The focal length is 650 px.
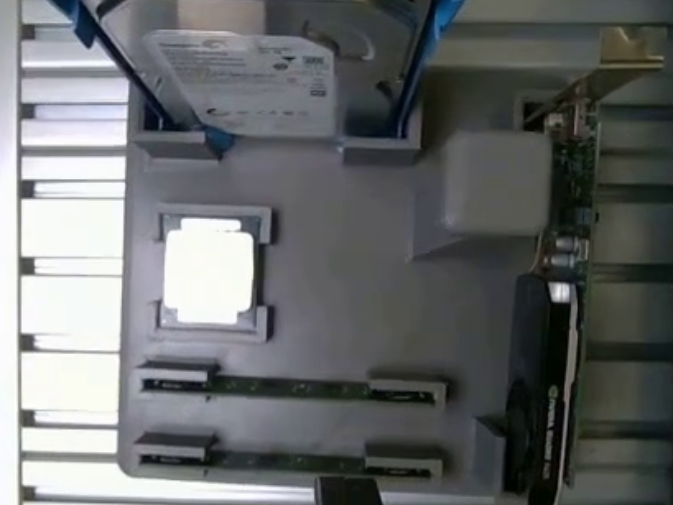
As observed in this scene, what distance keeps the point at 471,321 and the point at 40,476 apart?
23.5 centimetres

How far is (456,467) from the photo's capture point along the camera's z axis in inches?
12.36

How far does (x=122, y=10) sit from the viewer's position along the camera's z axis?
18.8 cm

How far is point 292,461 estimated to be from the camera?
31.2cm

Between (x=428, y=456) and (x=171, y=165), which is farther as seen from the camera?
(x=171, y=165)

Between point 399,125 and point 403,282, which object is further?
point 403,282

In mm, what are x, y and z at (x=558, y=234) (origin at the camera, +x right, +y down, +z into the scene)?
(86, -7, 259)

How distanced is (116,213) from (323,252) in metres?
0.11

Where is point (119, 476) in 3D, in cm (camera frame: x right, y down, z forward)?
(-11.2, 11.6, 32.0)

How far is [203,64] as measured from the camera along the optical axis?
0.23m

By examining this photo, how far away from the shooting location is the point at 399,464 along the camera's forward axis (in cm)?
29.4

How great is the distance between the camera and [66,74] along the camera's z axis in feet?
1.09

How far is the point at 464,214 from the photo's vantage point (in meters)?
0.18

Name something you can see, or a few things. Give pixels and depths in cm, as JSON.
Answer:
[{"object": "ram", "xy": [293, 385], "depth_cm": 31.5}]

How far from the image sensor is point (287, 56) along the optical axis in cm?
21.8

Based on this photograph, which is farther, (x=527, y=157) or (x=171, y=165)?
(x=171, y=165)

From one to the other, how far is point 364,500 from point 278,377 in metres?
0.18

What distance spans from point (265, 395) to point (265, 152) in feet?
0.39
